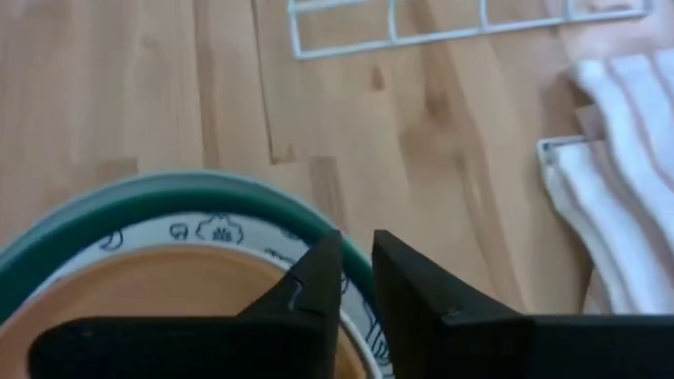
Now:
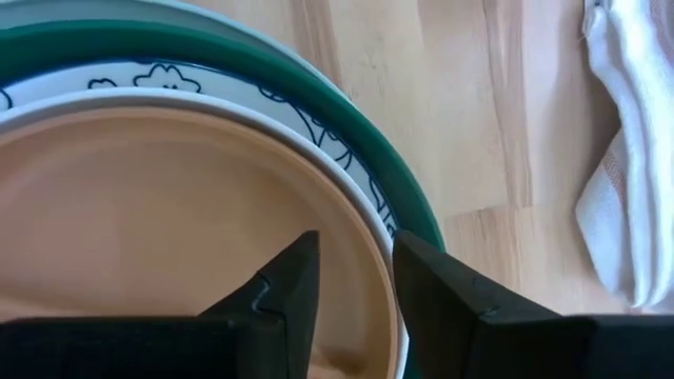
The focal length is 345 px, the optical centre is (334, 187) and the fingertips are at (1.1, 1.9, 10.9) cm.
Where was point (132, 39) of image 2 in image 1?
[201, 199]
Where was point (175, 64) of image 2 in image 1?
[227, 213]
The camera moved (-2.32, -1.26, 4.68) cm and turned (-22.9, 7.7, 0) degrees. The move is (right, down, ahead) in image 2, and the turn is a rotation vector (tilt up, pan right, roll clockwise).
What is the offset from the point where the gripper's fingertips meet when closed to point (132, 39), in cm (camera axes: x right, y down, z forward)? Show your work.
In image 1: (201, 199)
Lens distortion: small, but the shift is too small to rely on once the turn is undone
Estimated depth ≈ 11.1 cm
Right of the camera = (x − centre x) × depth ÷ focal length = (132 − 334) × 11.1 ÷ 345 = -6.5 cm
Down from the camera = (y − centre y) × depth ÷ focal length = (39 − 187) × 11.1 ÷ 345 = -4.8 cm
From the fingertips = (right, down, depth) − fingertips = (-6.5, -4.8, 11.1) − (1.1, 1.9, 10.9) = (-7.6, -6.7, 0.2) cm
Between the fingers? no
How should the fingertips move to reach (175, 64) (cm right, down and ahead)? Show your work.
In image 1: (227, 213)
Lens distortion: small
Corrected for the turn = (227, 213) rotated by (22.9, -7.7, 0) degrees = (166, 68)
Disparity in x = 166 − 175 = -9 px, too small to triangulate
Estimated depth ≈ 11.6 cm
Right of the camera = (x − centre x) × depth ÷ focal length = (175 − 334) × 11.6 ÷ 345 = -5.3 cm
Down from the camera = (y − centre y) × depth ÷ focal length = (64 − 187) × 11.6 ÷ 345 = -4.1 cm
From the fingertips = (right, down, depth) − fingertips = (-5.3, -4.1, 11.6) − (1.1, 1.9, 10.9) = (-6.4, -6.0, 0.7) cm
Between the fingers? no
